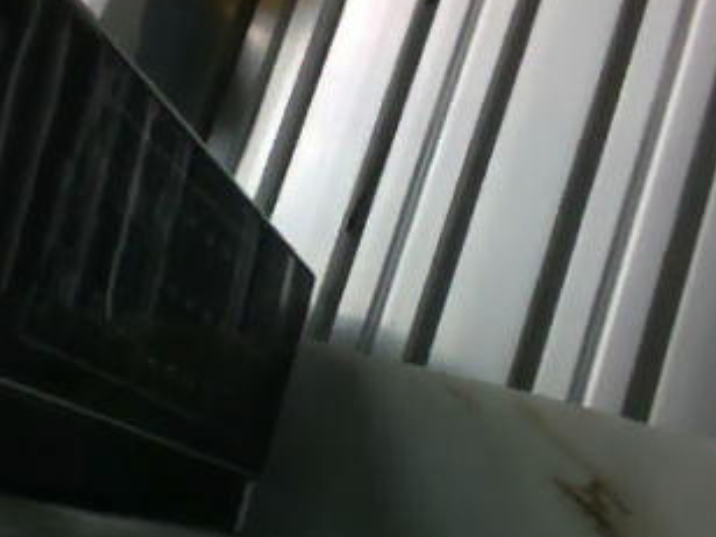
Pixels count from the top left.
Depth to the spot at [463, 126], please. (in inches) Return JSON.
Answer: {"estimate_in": 16.8}
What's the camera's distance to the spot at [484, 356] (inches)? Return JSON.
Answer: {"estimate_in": 15.6}
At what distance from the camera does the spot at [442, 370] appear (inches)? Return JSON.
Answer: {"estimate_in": 15.6}
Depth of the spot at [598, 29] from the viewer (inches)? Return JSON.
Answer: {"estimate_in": 16.8}
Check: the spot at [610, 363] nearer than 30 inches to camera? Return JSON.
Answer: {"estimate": true}
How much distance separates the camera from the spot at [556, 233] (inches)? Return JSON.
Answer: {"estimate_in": 15.9}
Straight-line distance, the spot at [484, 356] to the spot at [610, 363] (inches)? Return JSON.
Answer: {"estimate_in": 1.7}
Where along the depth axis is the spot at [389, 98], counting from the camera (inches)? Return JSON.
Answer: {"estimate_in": 17.3}
